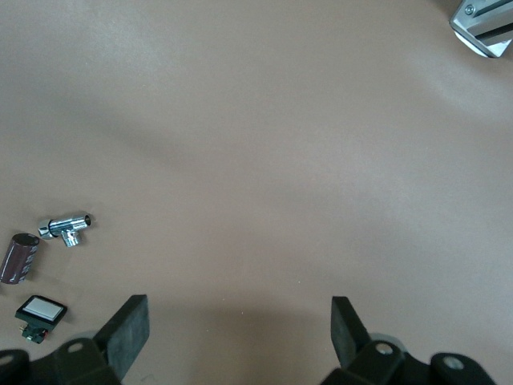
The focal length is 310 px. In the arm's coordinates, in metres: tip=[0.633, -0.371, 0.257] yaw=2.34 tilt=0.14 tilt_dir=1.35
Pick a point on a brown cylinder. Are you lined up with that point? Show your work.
Brown cylinder: at (14, 268)
Where the gripper would land: (235, 202)
Error right in the picture ≈ -0.287 m
Error up in the picture ≈ -0.072 m
Picture right, in the arm's axes = (cos(yaw), sin(yaw)) = (cos(2.34), sin(2.34)) = (-0.696, 0.718)
Picture up, in the arm's axes = (-sin(yaw), cos(yaw)) = (-0.718, -0.696)
Move = error right · picture right + error up · picture up = -0.287 · (-0.696, 0.718) + (-0.072) · (-0.718, -0.696) = (0.251, -0.156) m
Goal = tip + move = (0.633, -0.371) + (0.251, -0.156) = (0.884, -0.527) m
Length of the move = √(0.251² + (-0.156)²) = 0.296 m
Lined up (within 0.02 m)? 0.296 ≥ 0.02, so no
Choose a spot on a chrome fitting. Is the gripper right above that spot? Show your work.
Chrome fitting: at (66, 228)
Where the gripper would land: (235, 202)
Error right in the picture ≈ -0.216 m
Error up in the picture ≈ -0.022 m
Picture right, in the arm's axes = (cos(yaw), sin(yaw)) = (cos(2.34), sin(2.34)) = (-0.696, 0.718)
Picture up, in the arm's axes = (-sin(yaw), cos(yaw)) = (-0.718, -0.696)
Move = error right · picture right + error up · picture up = -0.216 · (-0.696, 0.718) + (-0.022) · (-0.718, -0.696) = (0.166, -0.140) m
Goal = tip + move = (0.633, -0.371) + (0.166, -0.140) = (0.799, -0.511) m
Length of the move = √(0.166² + (-0.140)²) = 0.217 m
Lined up (within 0.02 m)? 0.217 ≥ 0.02, so no
